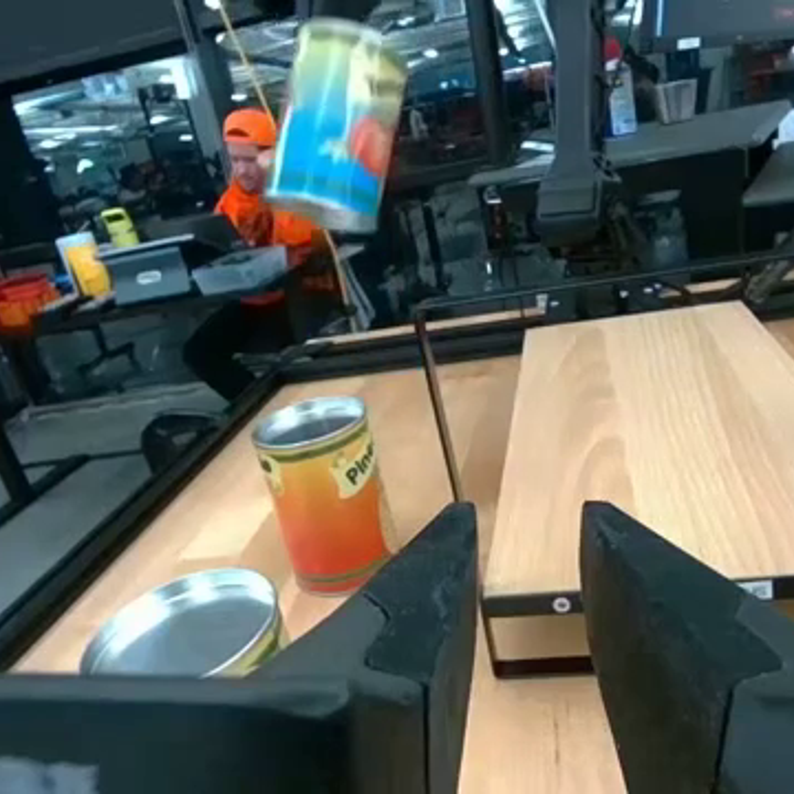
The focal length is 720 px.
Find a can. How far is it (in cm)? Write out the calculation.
Pixel: (312, 437)
Endpoints: (277, 508), (380, 483)
Size in the image = sqrt((380 - 277)^2 + (508 - 483)^2) = 106 px
True size: about 5.9 cm
Distance from the camera = focal length * true size / size in the image = 720 * 5.9 / 106 = 40.1 cm
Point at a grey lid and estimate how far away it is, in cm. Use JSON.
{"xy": [184, 631], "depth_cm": 26.0}
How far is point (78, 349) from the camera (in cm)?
371.4
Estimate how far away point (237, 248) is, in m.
2.064
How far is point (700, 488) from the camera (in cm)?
36.8
